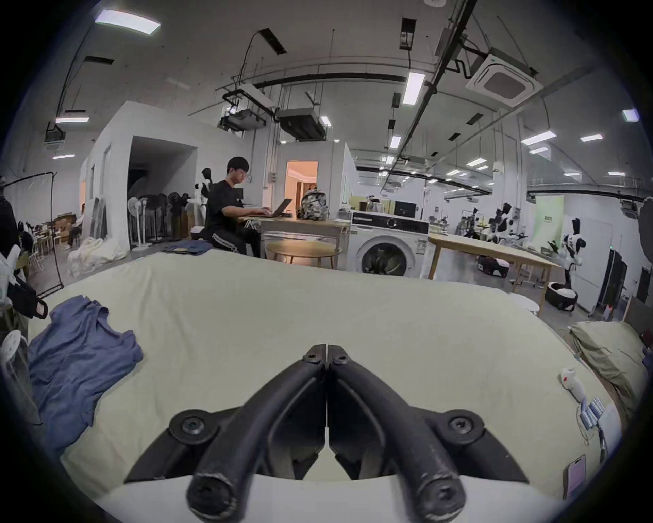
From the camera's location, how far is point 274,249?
1.79m

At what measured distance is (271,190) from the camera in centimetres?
620.7

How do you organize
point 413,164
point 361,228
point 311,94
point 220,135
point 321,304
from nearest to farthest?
1. point 321,304
2. point 361,228
3. point 220,135
4. point 311,94
5. point 413,164

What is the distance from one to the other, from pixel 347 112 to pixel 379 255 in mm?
7830

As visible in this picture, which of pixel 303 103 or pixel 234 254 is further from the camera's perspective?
pixel 303 103

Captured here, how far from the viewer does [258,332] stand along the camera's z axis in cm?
43.7

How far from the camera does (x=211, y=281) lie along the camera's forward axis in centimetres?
65.7

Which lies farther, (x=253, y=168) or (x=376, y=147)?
(x=376, y=147)

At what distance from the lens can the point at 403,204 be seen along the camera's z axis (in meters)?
7.43

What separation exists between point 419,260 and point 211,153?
223.50 inches

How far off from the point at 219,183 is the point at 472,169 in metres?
9.33

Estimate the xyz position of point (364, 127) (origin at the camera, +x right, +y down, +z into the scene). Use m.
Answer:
(1.637, -5.781, 6.945)

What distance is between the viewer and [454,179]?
268.66 inches

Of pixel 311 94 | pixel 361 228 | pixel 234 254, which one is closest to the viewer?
pixel 234 254

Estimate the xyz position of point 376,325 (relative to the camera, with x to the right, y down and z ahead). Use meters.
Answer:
(0.140, 0.179, 0.512)

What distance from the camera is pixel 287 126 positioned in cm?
466.9

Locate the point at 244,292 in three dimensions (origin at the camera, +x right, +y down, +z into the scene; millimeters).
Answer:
(-280, 106, 621)

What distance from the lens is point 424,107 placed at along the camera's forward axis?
3244 millimetres

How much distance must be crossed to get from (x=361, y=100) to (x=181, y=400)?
8.20m

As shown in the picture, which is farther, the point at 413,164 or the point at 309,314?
the point at 413,164

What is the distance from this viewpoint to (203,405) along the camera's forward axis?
0.22m

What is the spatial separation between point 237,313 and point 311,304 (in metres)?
0.23

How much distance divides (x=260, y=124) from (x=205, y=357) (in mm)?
6630
